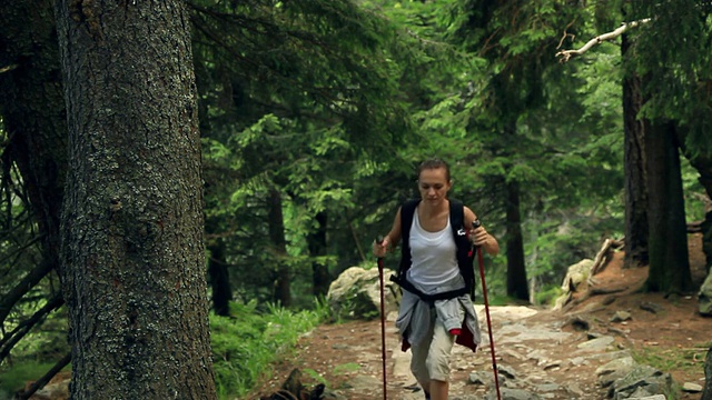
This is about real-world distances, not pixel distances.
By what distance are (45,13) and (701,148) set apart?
7336 mm

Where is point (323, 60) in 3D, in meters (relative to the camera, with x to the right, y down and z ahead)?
(-0.34, -1.46, 8.11)

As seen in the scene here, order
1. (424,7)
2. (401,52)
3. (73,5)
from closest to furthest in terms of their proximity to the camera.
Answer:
(73,5) → (401,52) → (424,7)

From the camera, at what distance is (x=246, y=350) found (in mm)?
9844

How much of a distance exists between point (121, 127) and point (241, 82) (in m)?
7.96

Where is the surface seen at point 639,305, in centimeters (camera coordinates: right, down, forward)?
(416, 155, 1138)

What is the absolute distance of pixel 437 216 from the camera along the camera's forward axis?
5855 millimetres

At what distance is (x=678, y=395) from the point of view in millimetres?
7148

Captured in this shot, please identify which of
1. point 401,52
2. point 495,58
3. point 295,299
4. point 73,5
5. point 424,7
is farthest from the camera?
point 295,299

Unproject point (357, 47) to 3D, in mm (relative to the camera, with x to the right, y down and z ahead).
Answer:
(18, -1645, 8320)

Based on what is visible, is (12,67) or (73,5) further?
(12,67)

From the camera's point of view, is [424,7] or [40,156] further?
[424,7]

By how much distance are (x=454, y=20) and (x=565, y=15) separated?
7.38ft

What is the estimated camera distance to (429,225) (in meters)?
5.86

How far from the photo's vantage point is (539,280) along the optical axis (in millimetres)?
29062

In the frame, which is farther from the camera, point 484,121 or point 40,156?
point 484,121

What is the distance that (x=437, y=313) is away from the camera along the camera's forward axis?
5.83m

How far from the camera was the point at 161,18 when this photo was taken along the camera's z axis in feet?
13.4

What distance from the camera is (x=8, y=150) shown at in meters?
5.68

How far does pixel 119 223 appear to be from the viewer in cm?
399

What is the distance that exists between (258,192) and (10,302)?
1311 cm

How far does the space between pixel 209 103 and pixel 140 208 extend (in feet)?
21.9

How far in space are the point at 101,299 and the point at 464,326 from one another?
2.96 meters
